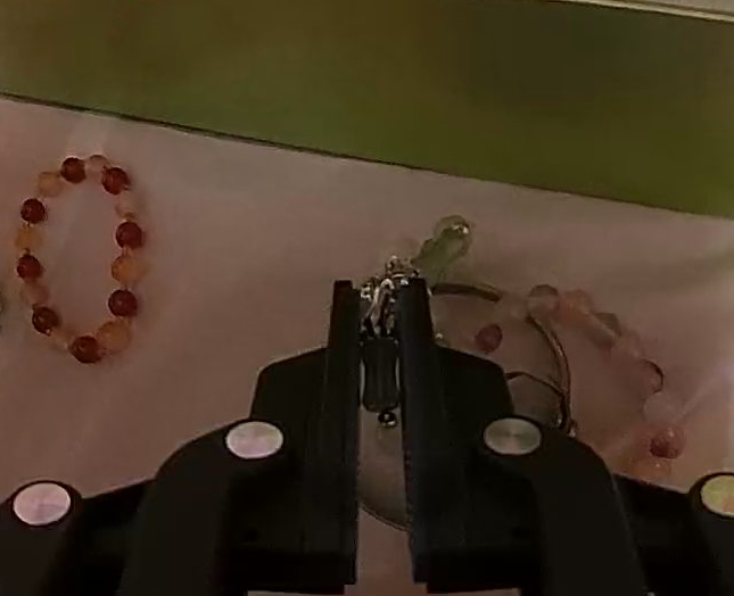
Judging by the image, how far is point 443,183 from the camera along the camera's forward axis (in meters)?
0.179

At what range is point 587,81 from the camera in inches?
4.83

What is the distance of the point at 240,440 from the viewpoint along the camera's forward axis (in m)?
0.083

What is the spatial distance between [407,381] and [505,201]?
0.088m

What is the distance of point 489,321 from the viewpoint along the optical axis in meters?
0.165

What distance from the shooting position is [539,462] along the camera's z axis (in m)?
0.079

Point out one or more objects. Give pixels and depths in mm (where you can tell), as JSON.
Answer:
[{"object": "red-orange bead bracelet", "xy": [82, 261]}, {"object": "pink bead bracelet", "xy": [612, 339]}, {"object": "green box", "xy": [395, 79], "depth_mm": 142}]

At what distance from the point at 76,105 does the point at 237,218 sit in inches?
3.06

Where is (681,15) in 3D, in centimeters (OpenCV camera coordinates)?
(5.1, -4.3, 9.8)

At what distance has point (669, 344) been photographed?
153 mm

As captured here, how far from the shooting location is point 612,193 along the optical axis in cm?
16.2

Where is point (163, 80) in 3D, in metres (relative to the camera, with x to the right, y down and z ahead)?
(-0.056, -0.057, 0.177)

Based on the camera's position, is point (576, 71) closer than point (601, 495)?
No

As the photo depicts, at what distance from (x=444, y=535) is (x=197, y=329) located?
0.122 metres

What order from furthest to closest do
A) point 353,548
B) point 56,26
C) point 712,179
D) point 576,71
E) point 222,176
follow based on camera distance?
point 222,176 > point 56,26 > point 712,179 > point 576,71 > point 353,548

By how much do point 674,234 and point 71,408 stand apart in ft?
0.542

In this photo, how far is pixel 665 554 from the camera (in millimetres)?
72

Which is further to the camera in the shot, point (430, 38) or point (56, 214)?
point (56, 214)
